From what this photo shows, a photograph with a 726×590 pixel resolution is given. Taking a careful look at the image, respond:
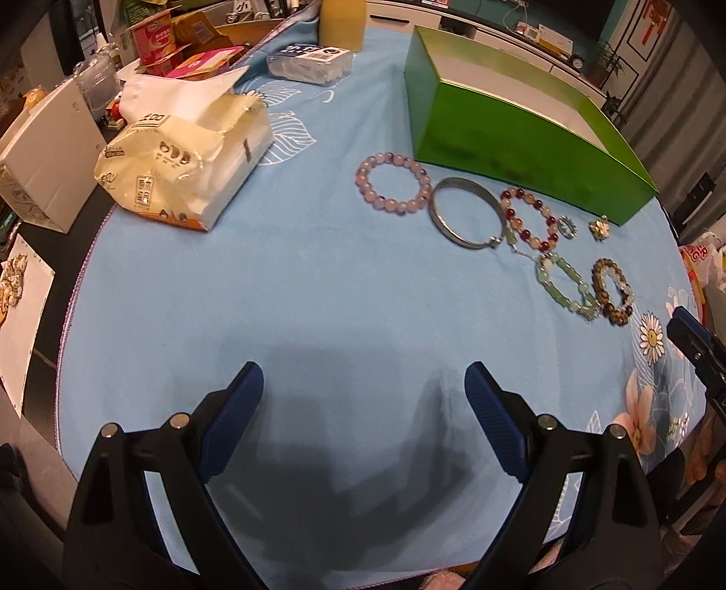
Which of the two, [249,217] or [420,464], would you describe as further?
[249,217]

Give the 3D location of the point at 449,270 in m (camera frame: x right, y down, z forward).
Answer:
(0.053, -0.010, 0.163)

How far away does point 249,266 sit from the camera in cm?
15.0

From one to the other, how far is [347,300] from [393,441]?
3.06 inches

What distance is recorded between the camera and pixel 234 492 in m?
0.10

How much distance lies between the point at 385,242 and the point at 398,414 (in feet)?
0.32

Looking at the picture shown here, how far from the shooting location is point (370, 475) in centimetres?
11.3

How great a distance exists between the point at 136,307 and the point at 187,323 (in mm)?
44

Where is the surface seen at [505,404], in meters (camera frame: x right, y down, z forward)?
(0.049, 0.040, 0.081)

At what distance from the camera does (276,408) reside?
0.12 m

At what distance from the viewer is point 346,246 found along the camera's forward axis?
0.531 ft

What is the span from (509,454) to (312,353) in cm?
10.0

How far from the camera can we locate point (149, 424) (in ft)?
0.35

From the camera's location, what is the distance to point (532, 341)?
150 millimetres

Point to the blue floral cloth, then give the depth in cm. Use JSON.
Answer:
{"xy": [295, 295], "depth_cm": 14.7}

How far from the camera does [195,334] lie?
131mm

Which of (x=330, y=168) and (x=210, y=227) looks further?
(x=330, y=168)

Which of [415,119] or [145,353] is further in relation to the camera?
[415,119]

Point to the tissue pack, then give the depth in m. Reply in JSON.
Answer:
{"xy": [182, 164], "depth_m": 0.123}

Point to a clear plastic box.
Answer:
[311, 66]
